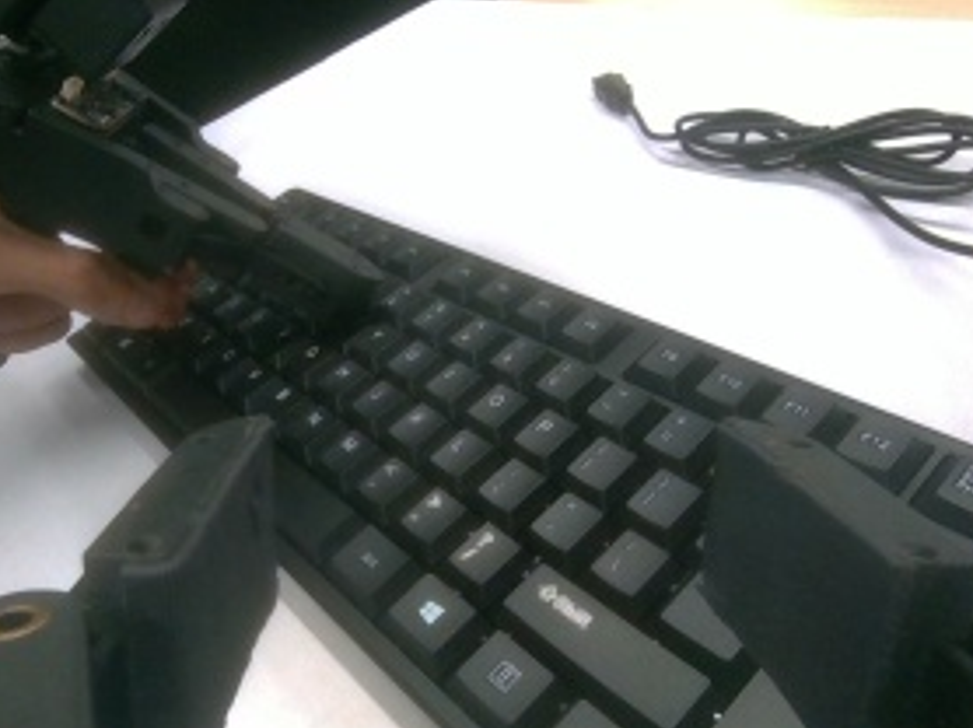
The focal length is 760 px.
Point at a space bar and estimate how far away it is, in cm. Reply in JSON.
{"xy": [575, 624], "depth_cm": 16.5}
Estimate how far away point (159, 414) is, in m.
0.268
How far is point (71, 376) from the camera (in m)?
0.327
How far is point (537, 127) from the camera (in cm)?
39.0
